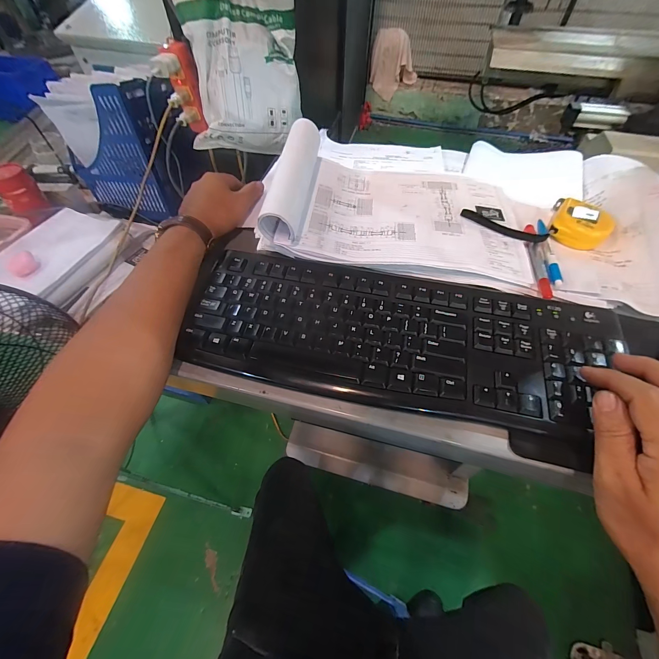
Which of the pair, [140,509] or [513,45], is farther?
[513,45]

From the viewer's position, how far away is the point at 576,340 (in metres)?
0.300

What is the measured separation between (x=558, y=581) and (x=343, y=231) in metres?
1.358

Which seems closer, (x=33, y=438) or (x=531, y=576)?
(x=33, y=438)

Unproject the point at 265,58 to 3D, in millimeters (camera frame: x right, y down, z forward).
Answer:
(-117, -495, 563)

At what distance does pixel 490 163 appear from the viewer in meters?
0.491

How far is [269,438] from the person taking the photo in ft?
4.325

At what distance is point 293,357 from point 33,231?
95.3cm

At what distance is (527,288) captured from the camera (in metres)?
0.346

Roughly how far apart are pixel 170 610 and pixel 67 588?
3.833 feet

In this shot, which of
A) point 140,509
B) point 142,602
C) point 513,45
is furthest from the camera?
point 513,45

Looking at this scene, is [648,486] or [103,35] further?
[103,35]

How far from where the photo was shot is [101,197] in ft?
2.942

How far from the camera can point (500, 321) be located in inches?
12.33

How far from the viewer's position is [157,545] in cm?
107.7

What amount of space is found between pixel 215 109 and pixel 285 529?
2.639ft

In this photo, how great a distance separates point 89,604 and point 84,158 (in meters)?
1.392

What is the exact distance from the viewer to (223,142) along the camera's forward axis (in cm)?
61.3

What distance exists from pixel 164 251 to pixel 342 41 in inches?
87.09

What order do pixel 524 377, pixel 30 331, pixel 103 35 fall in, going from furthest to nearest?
pixel 103 35 → pixel 30 331 → pixel 524 377

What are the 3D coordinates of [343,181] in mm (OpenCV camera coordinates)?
(20, -211, 442)

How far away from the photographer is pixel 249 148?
63.8 cm

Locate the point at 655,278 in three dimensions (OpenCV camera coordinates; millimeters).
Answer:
(367, -57, 347)
